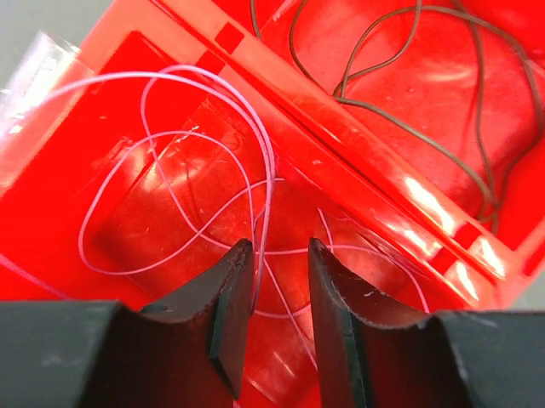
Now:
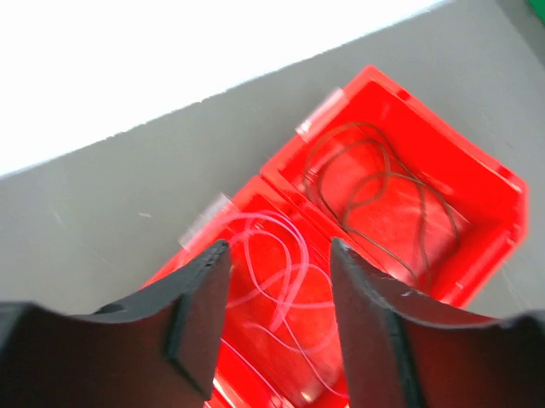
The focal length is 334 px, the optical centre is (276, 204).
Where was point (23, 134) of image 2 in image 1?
out of view
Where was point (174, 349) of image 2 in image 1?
on the gripper
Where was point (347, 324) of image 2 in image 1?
on the gripper
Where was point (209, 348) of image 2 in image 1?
on the gripper
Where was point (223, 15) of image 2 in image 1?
out of view
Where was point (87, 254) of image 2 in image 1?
out of view
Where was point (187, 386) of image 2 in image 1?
on the gripper
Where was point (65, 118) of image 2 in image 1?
out of view
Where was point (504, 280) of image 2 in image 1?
out of view
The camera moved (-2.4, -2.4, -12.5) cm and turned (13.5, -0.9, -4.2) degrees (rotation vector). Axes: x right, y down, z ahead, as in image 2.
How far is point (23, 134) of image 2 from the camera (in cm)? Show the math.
Match in image 1: out of view, so can't triangulate
Estimated depth ≈ 32.9 cm
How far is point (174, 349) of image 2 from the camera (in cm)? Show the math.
Match in image 1: it moves with the camera, so can't triangulate
Estimated depth ≈ 7.3 cm
